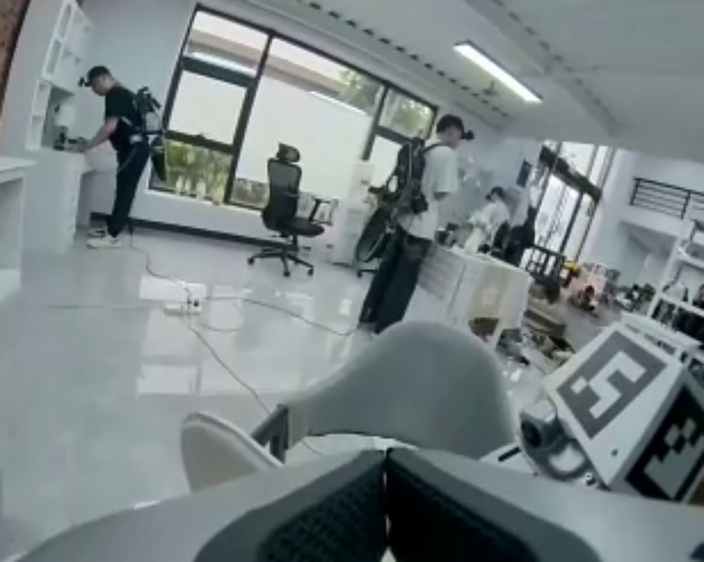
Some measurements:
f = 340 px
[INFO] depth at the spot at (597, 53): 2.5m
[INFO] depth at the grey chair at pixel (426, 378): 0.7m
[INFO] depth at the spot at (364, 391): 0.7m
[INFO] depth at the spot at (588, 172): 4.7m
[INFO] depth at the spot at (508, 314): 2.6m
